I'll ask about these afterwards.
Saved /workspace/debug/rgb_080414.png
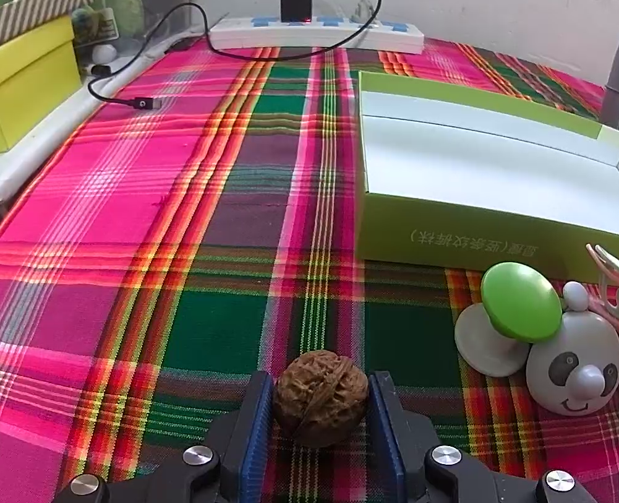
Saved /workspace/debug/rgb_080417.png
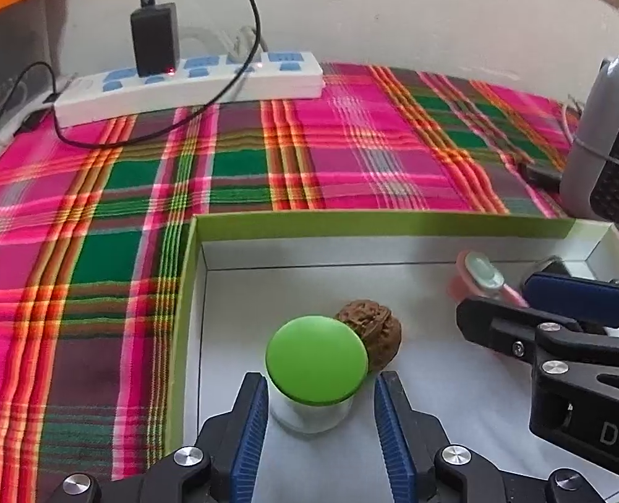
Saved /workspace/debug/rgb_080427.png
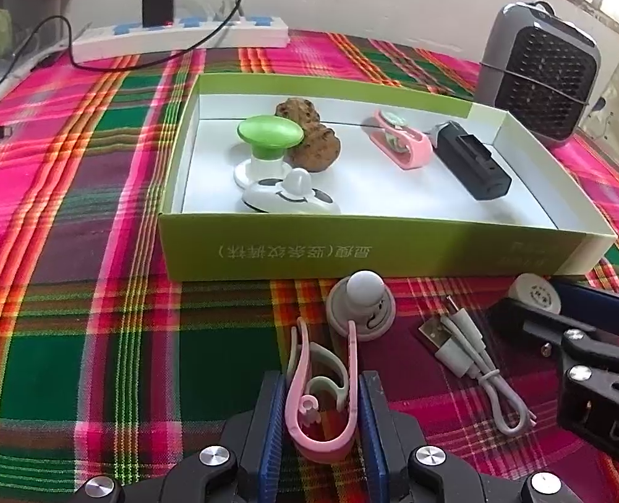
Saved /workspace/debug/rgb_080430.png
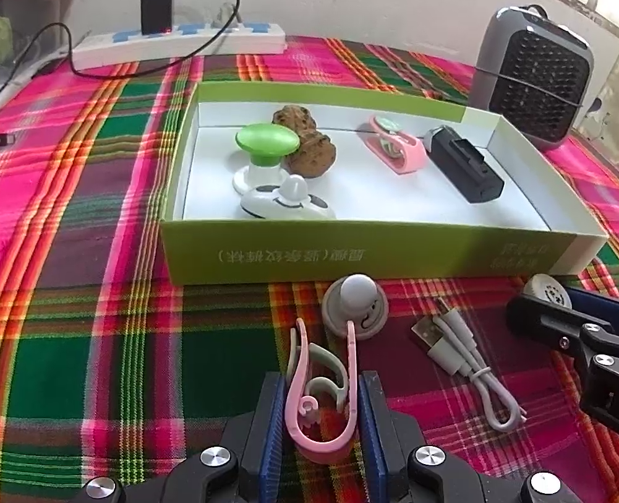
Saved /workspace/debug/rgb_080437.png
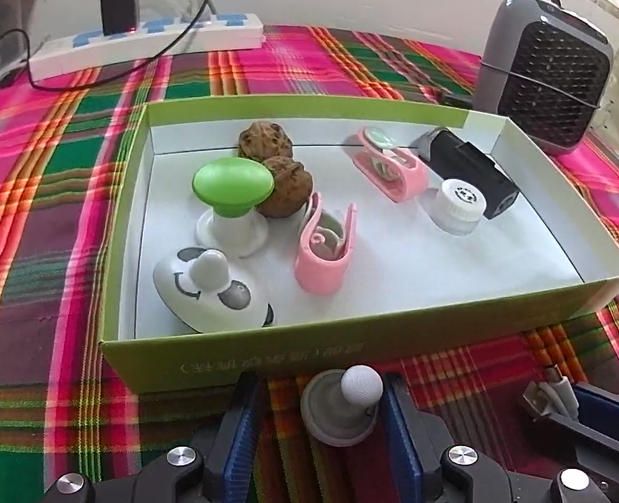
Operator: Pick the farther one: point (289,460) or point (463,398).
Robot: point (463,398)
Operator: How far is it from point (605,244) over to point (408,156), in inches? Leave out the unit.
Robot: 4.9
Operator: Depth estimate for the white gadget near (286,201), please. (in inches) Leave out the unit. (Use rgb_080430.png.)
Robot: 6.5
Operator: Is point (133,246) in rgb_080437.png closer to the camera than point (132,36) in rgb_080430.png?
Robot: yes
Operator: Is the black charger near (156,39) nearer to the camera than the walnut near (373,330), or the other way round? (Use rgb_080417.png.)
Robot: walnut
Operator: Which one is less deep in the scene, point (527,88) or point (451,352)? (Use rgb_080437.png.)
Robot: point (451,352)
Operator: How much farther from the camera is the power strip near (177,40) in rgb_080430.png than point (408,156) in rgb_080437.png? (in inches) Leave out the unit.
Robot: 6.5
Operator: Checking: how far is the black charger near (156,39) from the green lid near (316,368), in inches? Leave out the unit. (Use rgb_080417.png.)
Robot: 12.3
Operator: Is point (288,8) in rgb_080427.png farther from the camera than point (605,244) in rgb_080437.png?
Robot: yes
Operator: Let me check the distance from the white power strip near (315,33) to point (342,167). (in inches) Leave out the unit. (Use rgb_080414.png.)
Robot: 10.6
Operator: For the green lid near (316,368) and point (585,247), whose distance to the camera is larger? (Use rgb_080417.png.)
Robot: point (585,247)
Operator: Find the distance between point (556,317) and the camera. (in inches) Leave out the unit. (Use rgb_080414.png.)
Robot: 4.3
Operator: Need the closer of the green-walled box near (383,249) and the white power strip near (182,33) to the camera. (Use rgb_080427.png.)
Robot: green-walled box
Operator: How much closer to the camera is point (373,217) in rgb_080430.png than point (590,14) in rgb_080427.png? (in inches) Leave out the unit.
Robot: 10.9
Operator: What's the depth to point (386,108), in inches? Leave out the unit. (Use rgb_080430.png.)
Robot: 10.3
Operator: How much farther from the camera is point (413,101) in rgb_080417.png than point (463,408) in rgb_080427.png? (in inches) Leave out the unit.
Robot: 8.8
